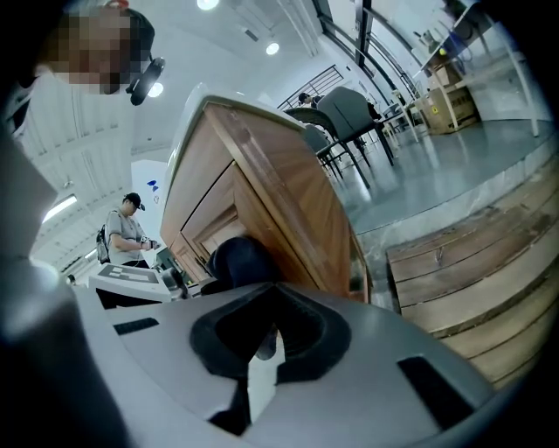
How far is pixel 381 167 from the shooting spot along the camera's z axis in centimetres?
102.3

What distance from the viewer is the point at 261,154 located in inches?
5.57

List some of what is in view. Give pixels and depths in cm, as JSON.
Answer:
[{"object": "cloth", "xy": [238, 262], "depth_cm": 15.5}]

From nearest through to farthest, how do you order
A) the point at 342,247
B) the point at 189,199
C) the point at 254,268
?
the point at 254,268 < the point at 189,199 < the point at 342,247

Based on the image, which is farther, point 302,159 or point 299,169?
point 302,159

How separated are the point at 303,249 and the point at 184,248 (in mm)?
364

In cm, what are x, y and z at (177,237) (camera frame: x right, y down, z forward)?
(-28.3, 5.1, 32.1)

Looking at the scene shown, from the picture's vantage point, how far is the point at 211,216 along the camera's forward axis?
18.7 centimetres

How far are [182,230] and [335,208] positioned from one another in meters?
0.39

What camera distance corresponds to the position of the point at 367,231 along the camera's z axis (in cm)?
45.9

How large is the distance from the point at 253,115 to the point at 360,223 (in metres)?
0.58

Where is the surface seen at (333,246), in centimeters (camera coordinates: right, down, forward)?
(9.7, 4.7, 21.6)

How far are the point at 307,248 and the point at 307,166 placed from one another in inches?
7.80

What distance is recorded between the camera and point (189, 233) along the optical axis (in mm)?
262

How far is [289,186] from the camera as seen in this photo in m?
0.17

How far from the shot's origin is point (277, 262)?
16.5 cm

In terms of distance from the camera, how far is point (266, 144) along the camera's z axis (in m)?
0.16

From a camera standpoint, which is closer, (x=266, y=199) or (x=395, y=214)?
(x=266, y=199)
